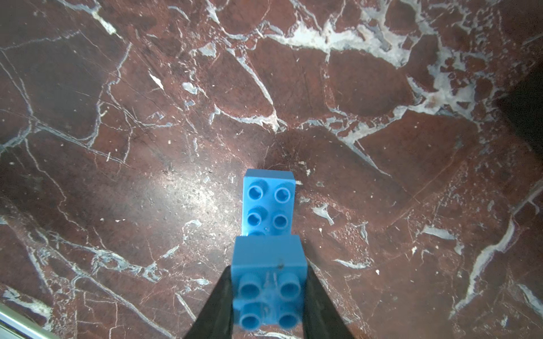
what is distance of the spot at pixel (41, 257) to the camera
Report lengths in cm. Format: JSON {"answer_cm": 19.7}
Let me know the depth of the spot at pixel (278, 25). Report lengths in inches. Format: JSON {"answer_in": 5.8}
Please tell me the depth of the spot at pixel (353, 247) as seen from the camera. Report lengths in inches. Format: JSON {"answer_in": 7.4}
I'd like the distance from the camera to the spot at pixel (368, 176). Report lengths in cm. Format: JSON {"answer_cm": 17.2}
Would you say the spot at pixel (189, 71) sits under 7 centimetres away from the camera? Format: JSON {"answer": false}
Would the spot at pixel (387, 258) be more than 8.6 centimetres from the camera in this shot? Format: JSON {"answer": true}
